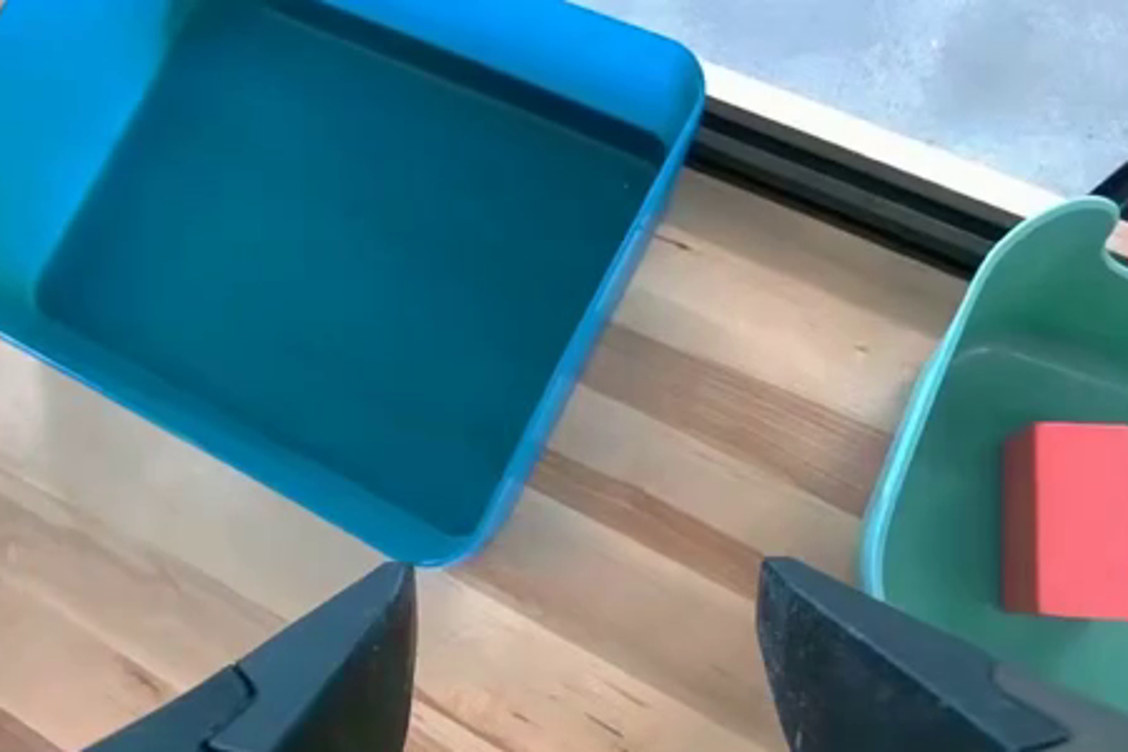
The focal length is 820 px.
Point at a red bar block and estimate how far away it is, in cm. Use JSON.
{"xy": [1074, 540], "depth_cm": 25.1}
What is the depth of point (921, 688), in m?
0.070
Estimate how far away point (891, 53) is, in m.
1.205
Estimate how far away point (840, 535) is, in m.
0.296
